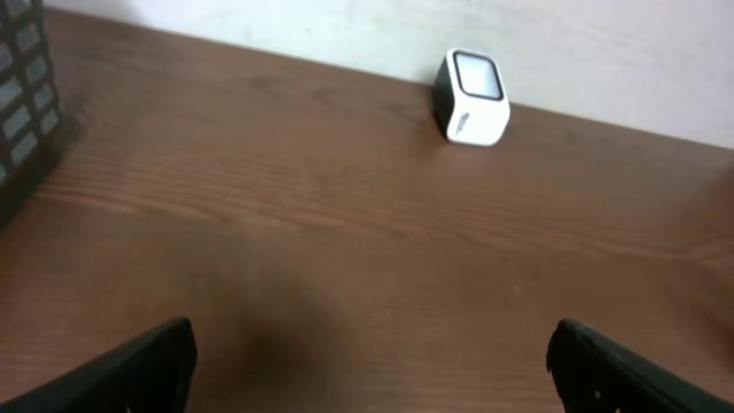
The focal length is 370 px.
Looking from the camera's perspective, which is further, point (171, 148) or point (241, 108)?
point (241, 108)

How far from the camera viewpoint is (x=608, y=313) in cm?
37.6

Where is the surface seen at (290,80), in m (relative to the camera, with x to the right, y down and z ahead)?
(-0.112, -0.179, 0.527)

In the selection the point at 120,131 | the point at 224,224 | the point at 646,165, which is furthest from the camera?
the point at 646,165

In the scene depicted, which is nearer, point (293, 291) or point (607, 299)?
point (293, 291)

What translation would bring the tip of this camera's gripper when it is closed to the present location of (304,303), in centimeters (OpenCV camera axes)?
(-5.1, 4.3, 20.2)

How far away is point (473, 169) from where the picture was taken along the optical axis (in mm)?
493

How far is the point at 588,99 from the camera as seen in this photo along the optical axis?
0.69m

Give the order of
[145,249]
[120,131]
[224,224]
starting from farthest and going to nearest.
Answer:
1. [120,131]
2. [224,224]
3. [145,249]

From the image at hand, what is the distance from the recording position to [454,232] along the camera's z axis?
0.40 meters

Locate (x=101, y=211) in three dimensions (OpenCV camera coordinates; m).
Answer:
(-0.221, 0.004, 0.304)

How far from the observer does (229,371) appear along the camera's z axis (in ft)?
0.81

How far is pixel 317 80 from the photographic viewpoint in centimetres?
54.7

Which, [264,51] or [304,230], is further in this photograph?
[264,51]

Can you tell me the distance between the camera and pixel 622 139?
2.287 feet

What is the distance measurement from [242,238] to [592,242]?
1.326ft

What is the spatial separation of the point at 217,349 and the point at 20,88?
0.22 metres

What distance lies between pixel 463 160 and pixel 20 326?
1.515ft

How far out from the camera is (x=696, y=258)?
1.593ft

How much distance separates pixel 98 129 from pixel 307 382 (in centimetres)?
32.2

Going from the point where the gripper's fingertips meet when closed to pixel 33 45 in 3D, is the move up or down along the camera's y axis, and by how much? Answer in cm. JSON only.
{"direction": "up", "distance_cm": 14.4}

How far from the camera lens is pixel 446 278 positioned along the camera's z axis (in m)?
0.35

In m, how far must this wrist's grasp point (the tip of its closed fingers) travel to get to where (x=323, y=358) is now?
0.19

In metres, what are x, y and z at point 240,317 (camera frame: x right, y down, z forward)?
(-0.096, 0.082, 0.275)

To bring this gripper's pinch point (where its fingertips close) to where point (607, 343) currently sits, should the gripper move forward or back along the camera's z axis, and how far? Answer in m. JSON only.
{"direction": "back", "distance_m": 0.018}

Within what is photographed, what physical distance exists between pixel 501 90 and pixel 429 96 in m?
0.12

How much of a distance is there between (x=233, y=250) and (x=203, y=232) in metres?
0.03
